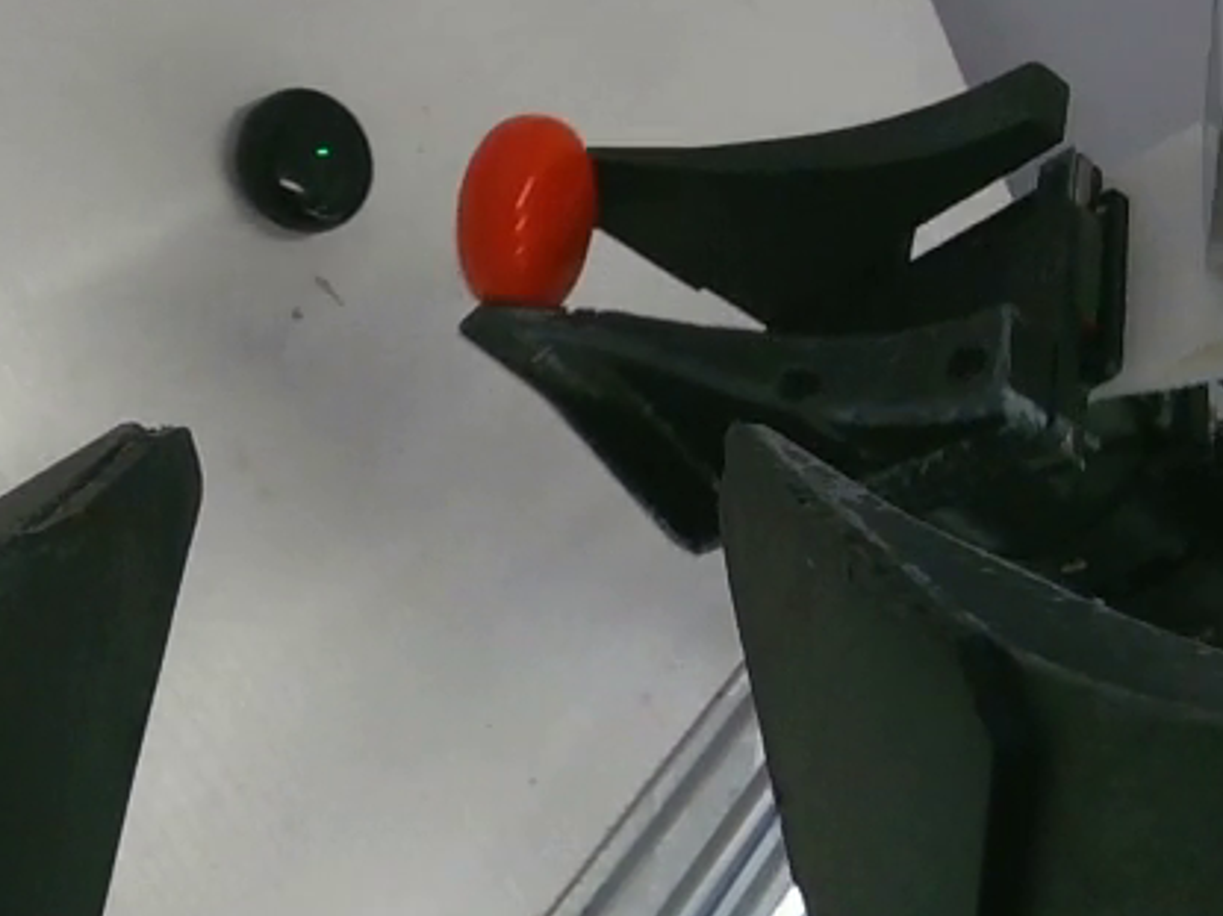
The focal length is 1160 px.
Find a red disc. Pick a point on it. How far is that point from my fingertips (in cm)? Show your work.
Where the fingertips would meet: at (447, 446), depth ≈ 14.9 cm
Red disc: at (526, 198), depth ≈ 26.0 cm
Ahead = object depth − fingertip depth = 26.0 − 14.9 = 11.1 cm
Right of the fingertips ≈ 1.8 cm
Down from the fingertips ≈ -4.2 cm
Total distance = √(ahead² + right² + down²) = √(11.1² + 1.8² + (-4.2)²) = 12.0 cm
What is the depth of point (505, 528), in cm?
43.0
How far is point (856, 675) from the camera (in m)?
0.096
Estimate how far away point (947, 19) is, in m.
0.734
